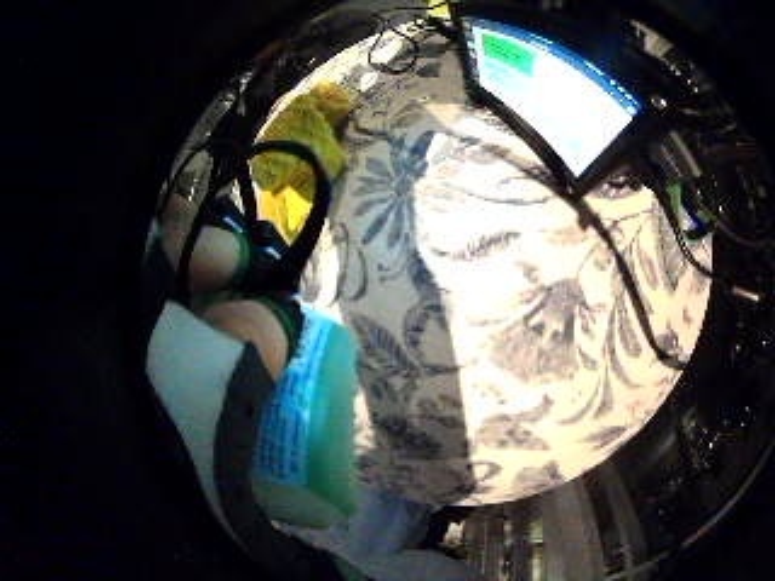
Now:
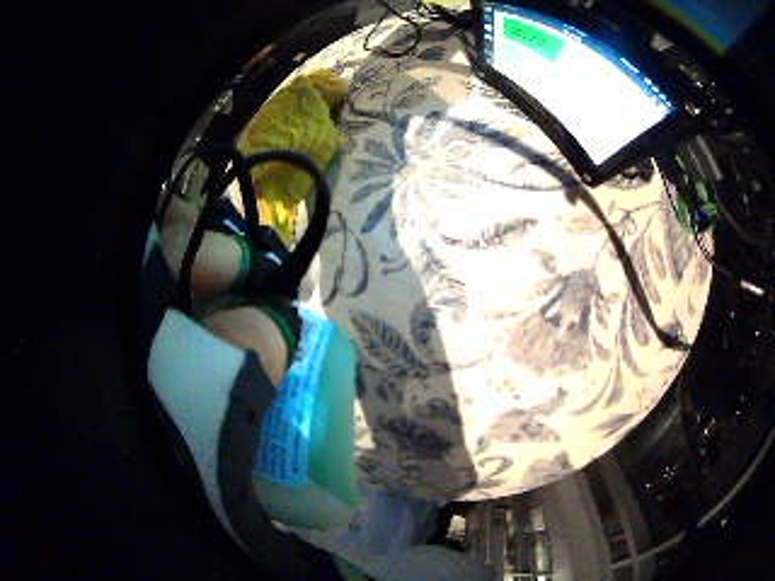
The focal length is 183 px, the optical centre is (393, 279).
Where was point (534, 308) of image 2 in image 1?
[517, 316]
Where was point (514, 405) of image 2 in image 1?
[500, 410]
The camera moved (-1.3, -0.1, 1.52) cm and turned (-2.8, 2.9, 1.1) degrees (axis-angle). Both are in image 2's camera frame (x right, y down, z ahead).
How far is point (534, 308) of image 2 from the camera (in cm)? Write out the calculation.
Match in image 1: (517, 316)
Lens distortion: too large to triangulate
Estimated depth ~ 10.6 cm
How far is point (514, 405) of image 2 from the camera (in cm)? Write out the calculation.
Match in image 1: (500, 410)
Lens distortion: too large to triangulate
Estimated depth ~ 10.8 cm
